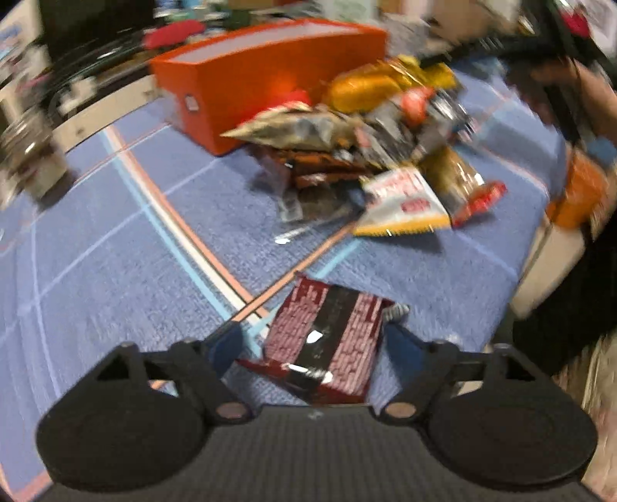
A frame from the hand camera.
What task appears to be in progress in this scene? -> Picking up a small packaged item
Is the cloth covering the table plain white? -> No, the cloth covering the table is not plain white.
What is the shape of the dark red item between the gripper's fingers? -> The dark red item is roughly a rectangular block.
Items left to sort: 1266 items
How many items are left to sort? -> There are 1266 items left to sort.
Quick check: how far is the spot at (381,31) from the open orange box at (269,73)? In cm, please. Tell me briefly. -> Straight line: 18.0 cm.
